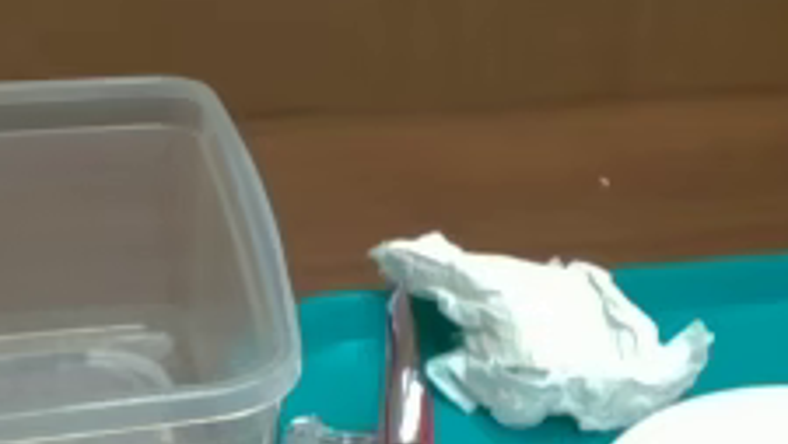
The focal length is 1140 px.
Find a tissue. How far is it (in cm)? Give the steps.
Location: (558, 354)
Endpoints: (517, 423), (547, 265)
Apparent span = √((547 - 517)² + (423 - 265)²) = 161 px
Actual span ≈ 5.6 cm
Distance = focal length × actual span / apparent span = 1140 × 5.6 / 161 = 39.7 cm
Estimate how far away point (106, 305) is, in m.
0.416
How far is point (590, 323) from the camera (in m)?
0.388
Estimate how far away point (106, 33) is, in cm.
58.6
